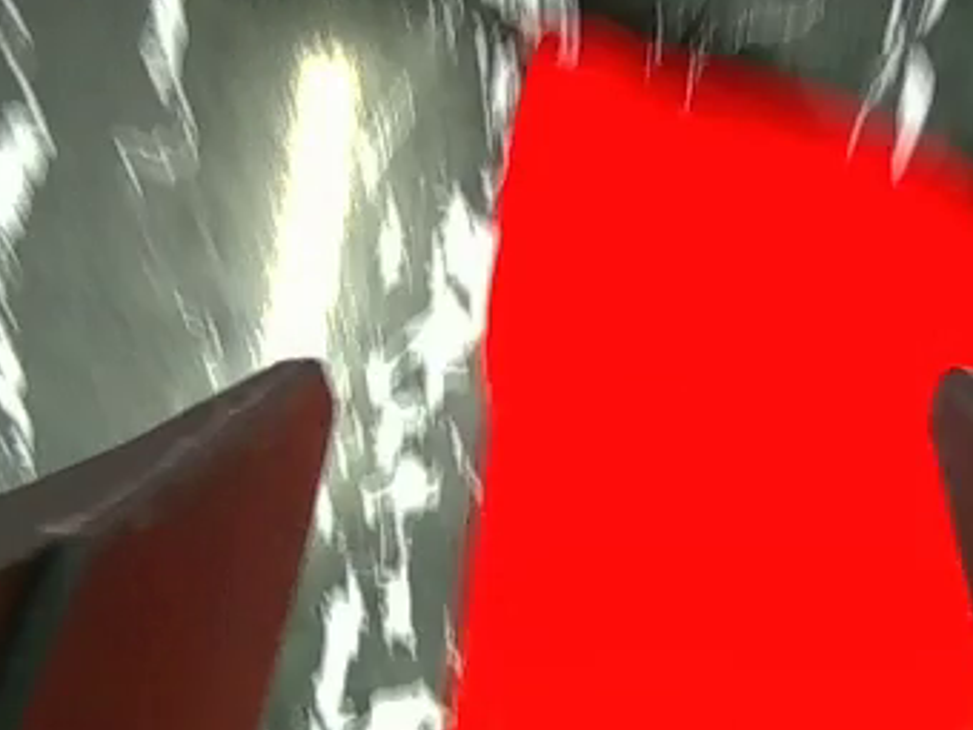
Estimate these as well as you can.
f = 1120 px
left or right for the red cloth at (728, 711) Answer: Right, I think.
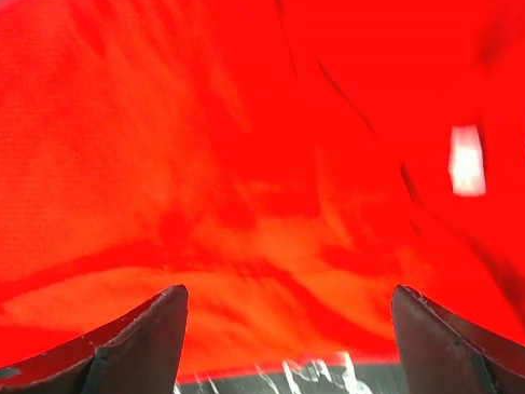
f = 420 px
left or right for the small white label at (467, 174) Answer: Right, I think.
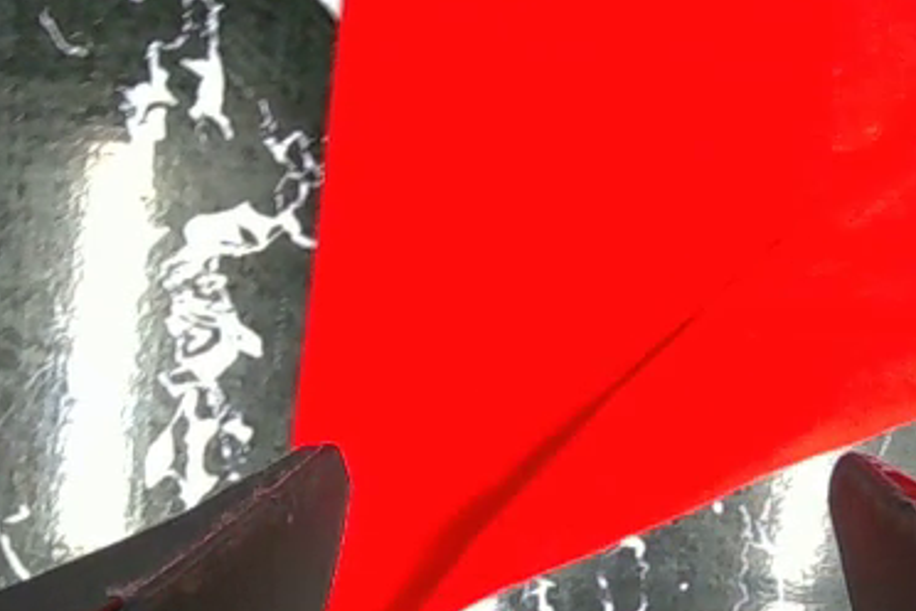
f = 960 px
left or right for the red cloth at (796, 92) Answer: Right, I think.
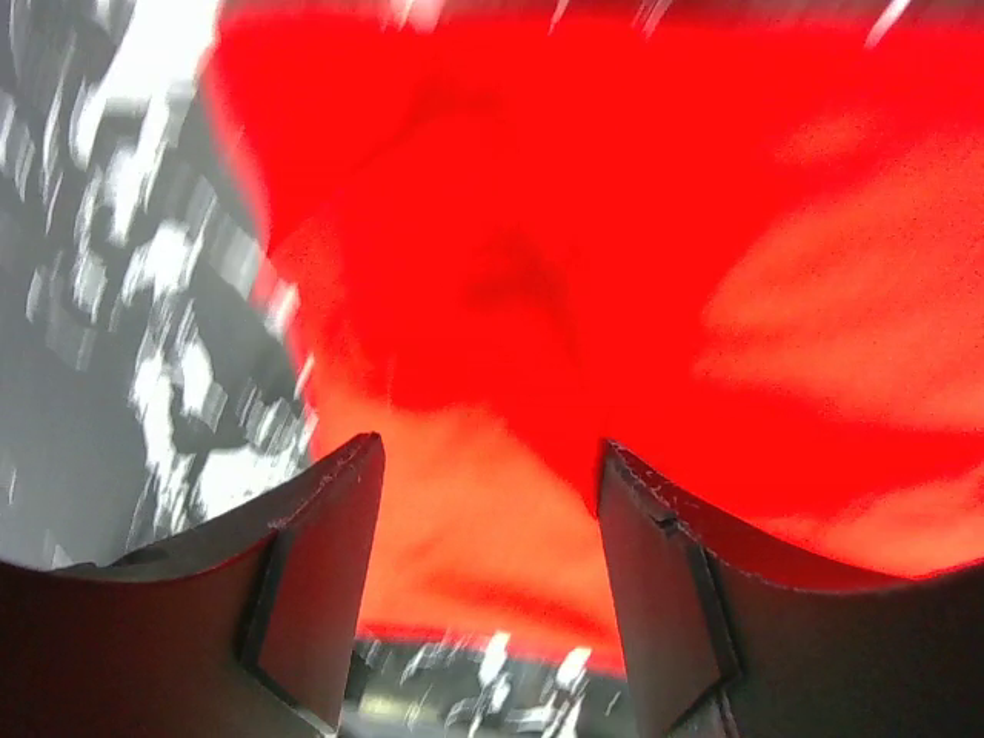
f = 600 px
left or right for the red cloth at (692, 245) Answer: Right, I think.
